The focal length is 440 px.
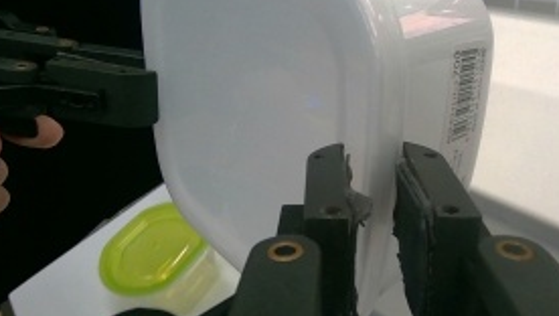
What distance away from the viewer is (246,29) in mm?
146

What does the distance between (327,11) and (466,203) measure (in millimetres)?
57

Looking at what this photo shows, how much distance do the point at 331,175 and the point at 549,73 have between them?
18.6cm

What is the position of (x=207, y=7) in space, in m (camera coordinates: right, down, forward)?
(-0.025, -0.054, 0.161)

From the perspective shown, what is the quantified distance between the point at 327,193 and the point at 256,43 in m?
0.077

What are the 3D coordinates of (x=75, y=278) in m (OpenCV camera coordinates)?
(-0.220, 0.132, 0.511)

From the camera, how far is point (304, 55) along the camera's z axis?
4.80 inches

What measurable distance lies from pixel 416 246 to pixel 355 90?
4.1 cm

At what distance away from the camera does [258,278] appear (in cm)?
6.4

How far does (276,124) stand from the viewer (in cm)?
15.2

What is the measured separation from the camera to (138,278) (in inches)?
15.80

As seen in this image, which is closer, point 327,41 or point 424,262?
point 424,262

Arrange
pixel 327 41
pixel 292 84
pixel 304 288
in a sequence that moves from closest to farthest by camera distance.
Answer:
pixel 304 288
pixel 327 41
pixel 292 84

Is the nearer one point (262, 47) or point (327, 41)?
point (327, 41)

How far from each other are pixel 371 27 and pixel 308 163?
0.033 meters

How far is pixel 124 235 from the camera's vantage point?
44.8 centimetres

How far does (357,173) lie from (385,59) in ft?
0.102

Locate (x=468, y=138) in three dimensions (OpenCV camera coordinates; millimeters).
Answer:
(67, -7, 148)

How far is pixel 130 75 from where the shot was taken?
0.190 m

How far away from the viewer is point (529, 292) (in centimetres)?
5.6

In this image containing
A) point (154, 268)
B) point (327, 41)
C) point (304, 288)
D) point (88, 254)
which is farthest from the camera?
point (88, 254)

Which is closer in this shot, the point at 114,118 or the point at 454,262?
the point at 454,262

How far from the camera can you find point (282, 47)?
5.16 inches
